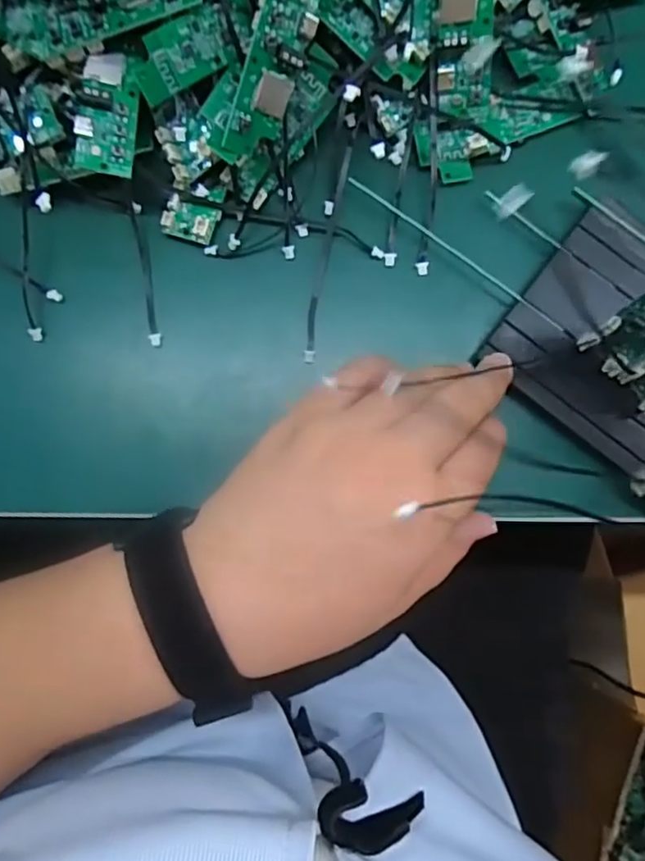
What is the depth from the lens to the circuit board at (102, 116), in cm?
25.7
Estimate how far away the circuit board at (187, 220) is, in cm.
28.2
